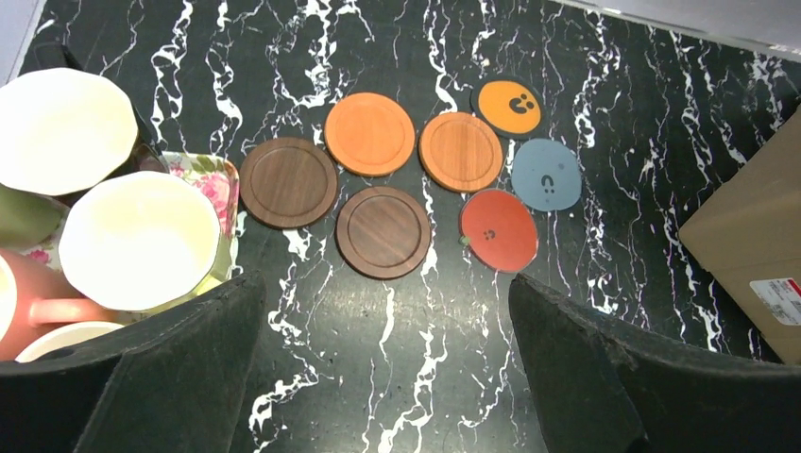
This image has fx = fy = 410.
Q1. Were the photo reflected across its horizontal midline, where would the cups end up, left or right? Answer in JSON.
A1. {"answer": "left"}

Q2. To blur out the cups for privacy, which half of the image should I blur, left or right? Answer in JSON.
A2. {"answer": "left"}

